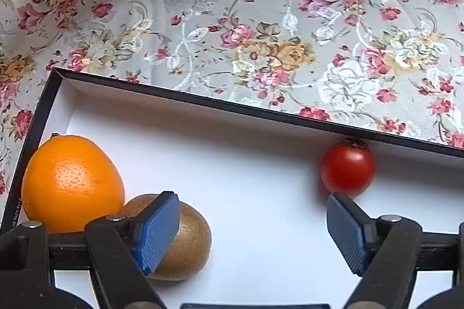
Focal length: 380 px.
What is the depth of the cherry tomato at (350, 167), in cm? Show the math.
True span ≈ 3.5 cm
Edge pixels: (319, 167), (375, 167)
Span in pixels = 375 − 319 = 56 px
Depth = focal length × true span / span in pixels = 380 × 3.5 / 56 = 23.8 cm
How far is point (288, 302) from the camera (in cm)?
21.9
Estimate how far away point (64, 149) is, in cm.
20.1
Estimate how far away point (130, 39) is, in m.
0.30
